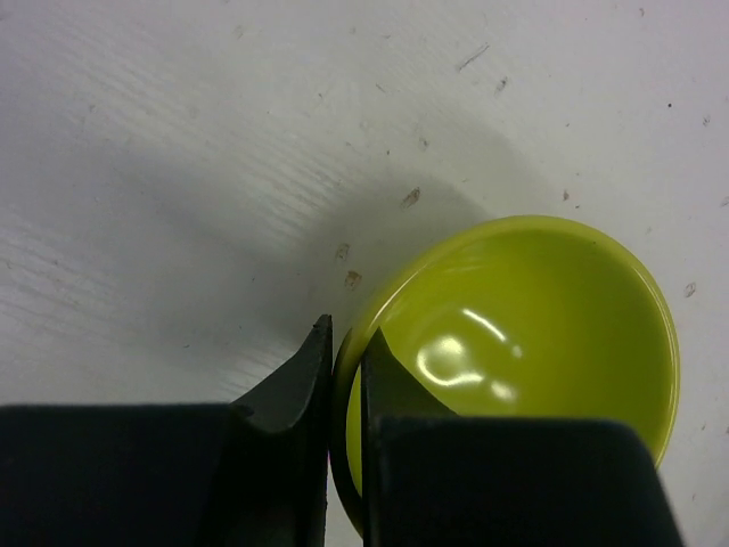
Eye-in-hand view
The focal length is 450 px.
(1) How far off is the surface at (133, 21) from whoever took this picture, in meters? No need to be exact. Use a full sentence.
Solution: The surface at (133, 21) is at a depth of 0.13 metres.
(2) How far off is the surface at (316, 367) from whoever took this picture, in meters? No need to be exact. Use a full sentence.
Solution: The surface at (316, 367) is at a depth of 0.10 metres.
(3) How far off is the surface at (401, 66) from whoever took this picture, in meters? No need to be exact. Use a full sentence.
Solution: The surface at (401, 66) is at a depth of 0.15 metres.
